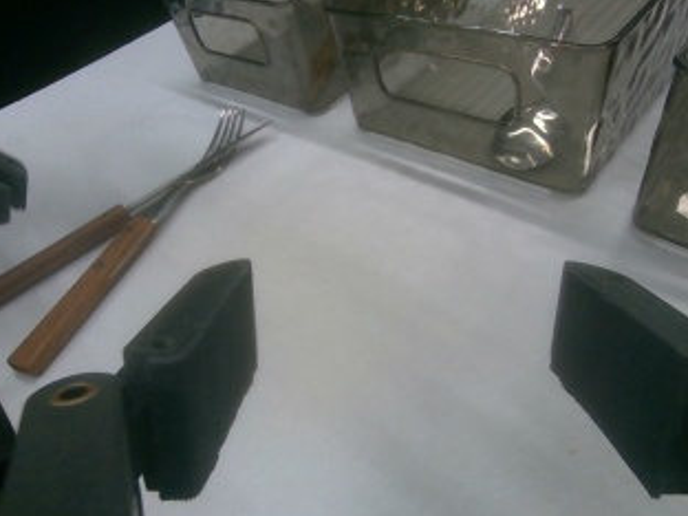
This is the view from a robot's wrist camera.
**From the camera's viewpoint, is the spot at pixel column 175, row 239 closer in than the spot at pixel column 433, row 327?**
no

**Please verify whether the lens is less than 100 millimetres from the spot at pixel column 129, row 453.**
yes

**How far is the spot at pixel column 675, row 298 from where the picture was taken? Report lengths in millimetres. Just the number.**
183

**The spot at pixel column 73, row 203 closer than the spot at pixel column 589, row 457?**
no

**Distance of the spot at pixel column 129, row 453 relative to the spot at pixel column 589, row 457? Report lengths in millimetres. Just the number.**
151

